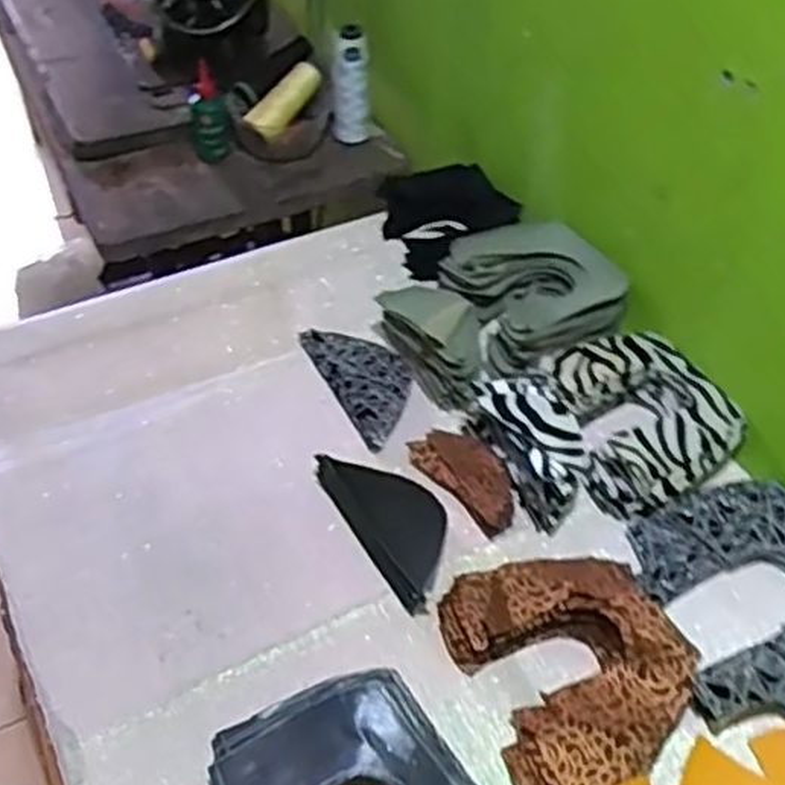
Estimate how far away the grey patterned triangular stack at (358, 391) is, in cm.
84.2
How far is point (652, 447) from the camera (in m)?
0.767
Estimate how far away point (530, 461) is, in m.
0.727
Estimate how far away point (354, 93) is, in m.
1.074
